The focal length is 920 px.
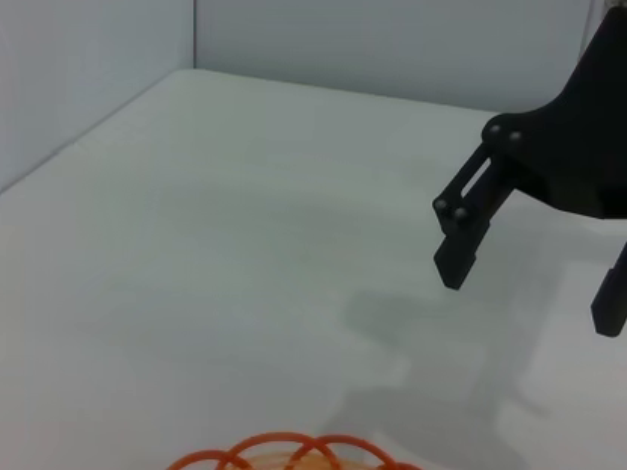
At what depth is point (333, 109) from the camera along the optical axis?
0.898 m

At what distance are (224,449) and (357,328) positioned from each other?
13.6 centimetres

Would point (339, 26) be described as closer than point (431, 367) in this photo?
No

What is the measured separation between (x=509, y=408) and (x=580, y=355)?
77 mm

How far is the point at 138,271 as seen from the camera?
598 millimetres

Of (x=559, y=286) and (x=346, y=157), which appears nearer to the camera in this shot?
(x=559, y=286)

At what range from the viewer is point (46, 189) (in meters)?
0.694

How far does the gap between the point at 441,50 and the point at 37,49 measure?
0.412 meters

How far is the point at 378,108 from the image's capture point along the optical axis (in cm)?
91.1

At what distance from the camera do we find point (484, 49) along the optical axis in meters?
0.914

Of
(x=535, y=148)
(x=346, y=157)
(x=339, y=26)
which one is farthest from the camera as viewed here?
(x=339, y=26)

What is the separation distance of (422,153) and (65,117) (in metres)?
0.308

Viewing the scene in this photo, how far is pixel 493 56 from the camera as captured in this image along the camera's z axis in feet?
3.000

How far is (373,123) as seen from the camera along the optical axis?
0.872 m

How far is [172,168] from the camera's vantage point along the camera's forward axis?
0.746m

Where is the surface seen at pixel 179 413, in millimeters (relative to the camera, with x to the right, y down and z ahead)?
(-70, 93, 476)

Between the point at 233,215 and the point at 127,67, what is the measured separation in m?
0.249

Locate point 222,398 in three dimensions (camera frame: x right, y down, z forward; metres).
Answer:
(-0.048, 0.087, 0.490)

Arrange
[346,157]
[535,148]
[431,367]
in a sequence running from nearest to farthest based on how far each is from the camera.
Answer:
[535,148] → [431,367] → [346,157]

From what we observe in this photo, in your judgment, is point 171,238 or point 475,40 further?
point 475,40

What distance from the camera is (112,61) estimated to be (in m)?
0.816

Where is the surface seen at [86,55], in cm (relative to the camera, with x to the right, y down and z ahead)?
(-19.2, -15.3, 77.0)

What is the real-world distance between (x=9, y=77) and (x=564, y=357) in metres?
0.428
